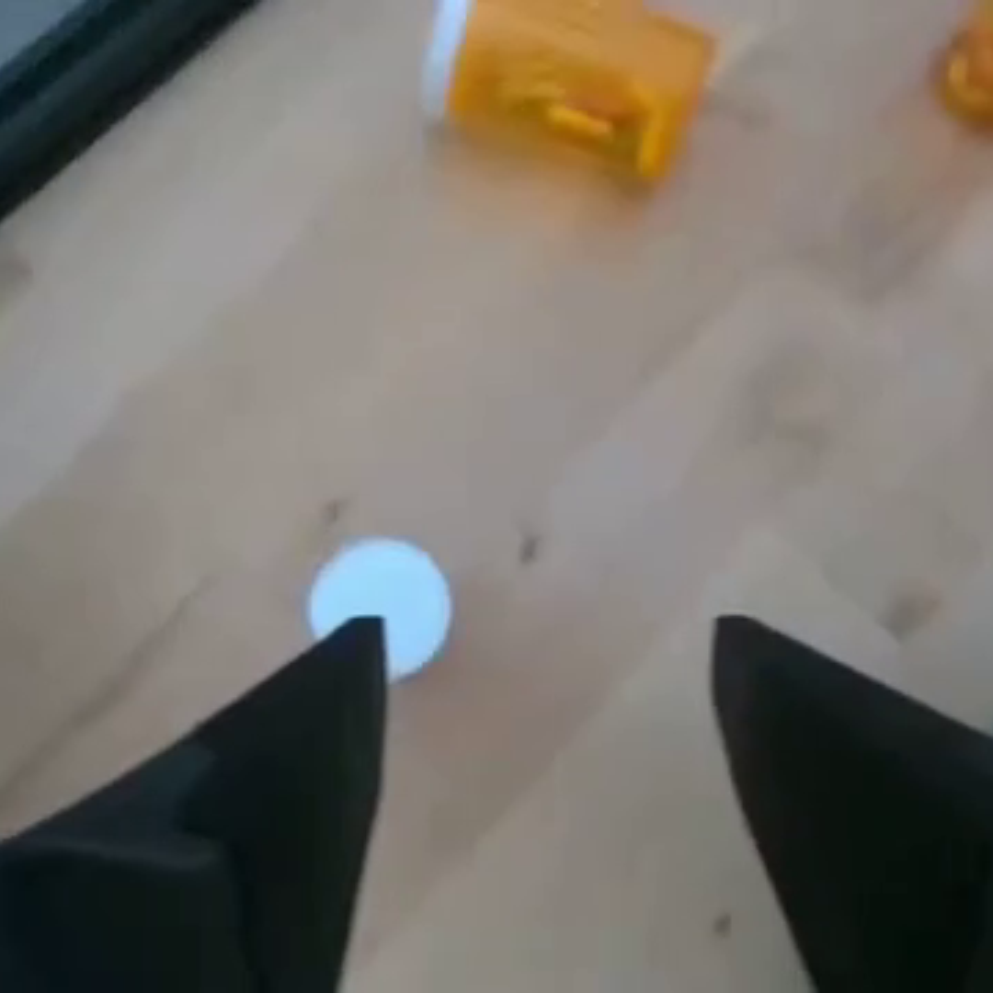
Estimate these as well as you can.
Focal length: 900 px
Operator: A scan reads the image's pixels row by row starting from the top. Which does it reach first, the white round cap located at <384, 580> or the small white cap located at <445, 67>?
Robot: the small white cap
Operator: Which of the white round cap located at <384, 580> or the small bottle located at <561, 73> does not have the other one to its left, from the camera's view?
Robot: the white round cap
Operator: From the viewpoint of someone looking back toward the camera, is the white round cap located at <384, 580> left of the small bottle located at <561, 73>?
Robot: no
